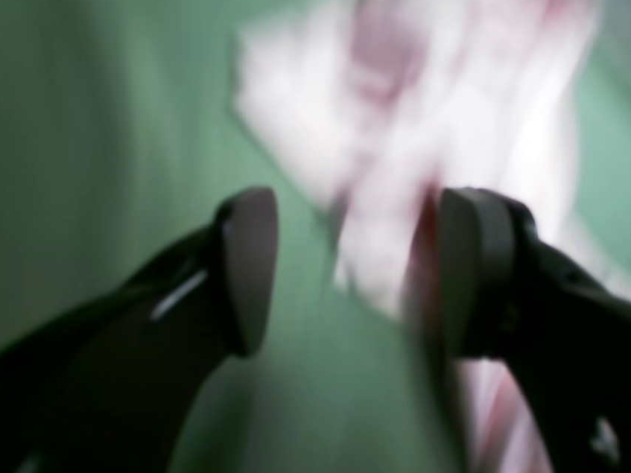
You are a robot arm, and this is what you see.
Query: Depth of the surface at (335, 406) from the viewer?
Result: Depth: 188 mm.
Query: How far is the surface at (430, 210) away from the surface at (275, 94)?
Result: Approximately 109 mm.
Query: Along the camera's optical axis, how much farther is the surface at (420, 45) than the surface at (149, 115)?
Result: Approximately 79 mm.
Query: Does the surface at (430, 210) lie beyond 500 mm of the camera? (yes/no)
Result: no
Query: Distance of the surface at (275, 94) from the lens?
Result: Somewhere near 217 mm.
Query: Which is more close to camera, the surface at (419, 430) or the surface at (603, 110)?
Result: The surface at (419, 430) is closest.
